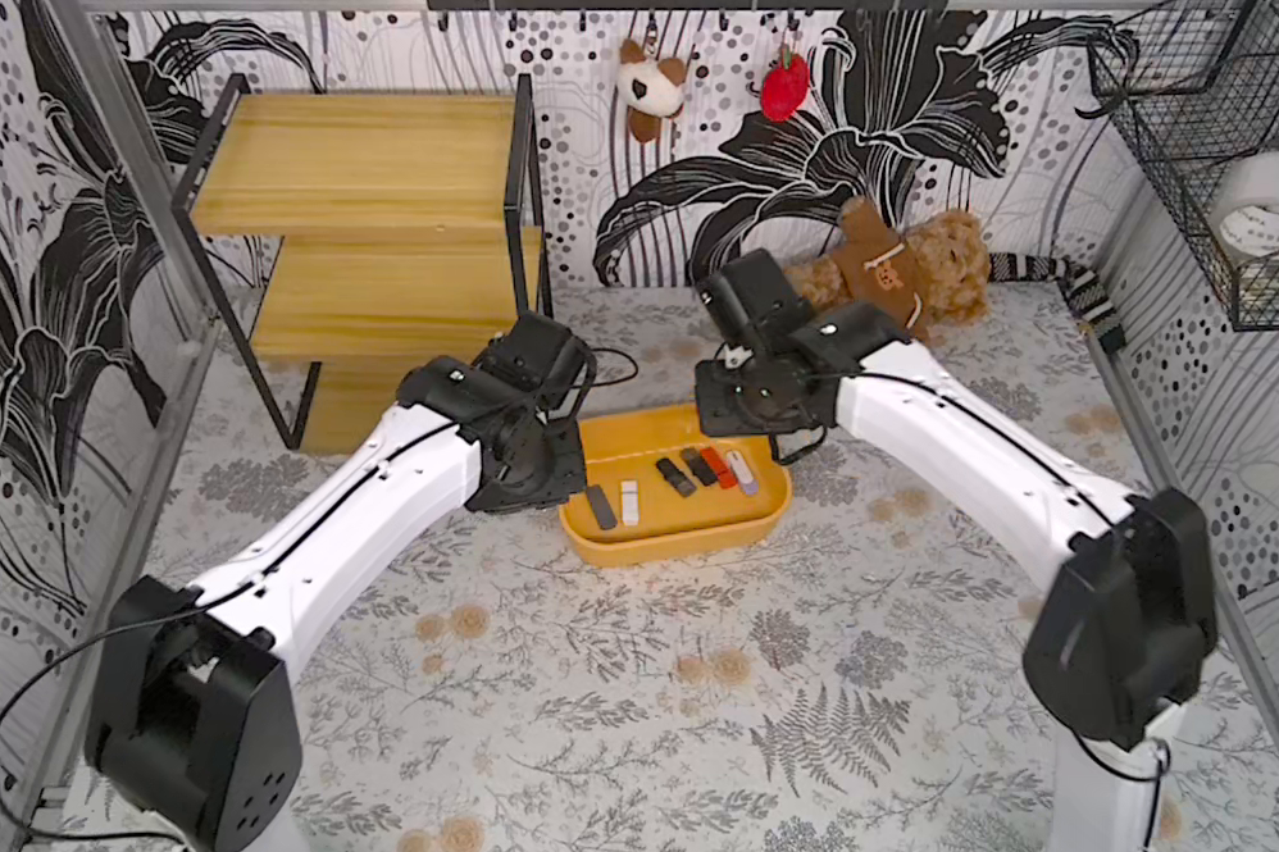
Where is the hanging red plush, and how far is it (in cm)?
(782, 86), 96.1 cm
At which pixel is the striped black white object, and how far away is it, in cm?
(1004, 267), 122.3 cm
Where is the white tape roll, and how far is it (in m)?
(1274, 196), 0.726 m
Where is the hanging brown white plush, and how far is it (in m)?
(654, 89), 0.961 m
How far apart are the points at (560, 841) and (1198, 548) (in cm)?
56.7
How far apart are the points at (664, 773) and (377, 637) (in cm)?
31.1
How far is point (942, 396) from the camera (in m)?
0.585
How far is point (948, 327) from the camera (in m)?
1.178
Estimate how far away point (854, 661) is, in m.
0.913
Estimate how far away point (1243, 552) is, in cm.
99.8
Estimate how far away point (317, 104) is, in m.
1.049
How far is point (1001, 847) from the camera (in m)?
0.805
